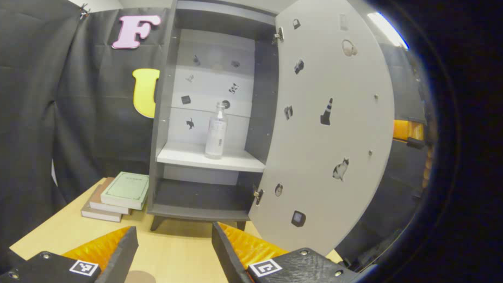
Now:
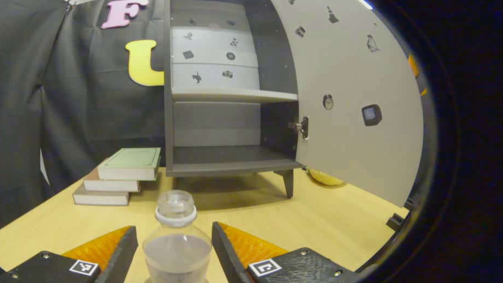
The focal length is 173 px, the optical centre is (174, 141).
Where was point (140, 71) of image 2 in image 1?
[143, 101]
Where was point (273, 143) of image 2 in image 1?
[241, 190]
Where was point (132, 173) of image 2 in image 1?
[125, 203]
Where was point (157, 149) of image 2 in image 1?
[148, 180]
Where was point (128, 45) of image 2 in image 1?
[135, 72]
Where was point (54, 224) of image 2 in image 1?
[67, 232]
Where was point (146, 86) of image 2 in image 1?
[147, 117]
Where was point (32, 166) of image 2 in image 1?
[44, 172]
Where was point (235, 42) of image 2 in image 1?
[234, 88]
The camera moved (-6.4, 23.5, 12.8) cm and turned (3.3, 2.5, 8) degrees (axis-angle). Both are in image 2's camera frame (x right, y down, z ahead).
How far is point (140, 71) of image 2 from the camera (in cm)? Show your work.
In image 1: (143, 101)
Lens distortion: too large to triangulate
Depth by eye ≈ 80.0 cm
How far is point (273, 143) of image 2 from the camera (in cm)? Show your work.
In image 1: (241, 190)
Lens distortion: too large to triangulate
Depth by eye ≈ 55.9 cm
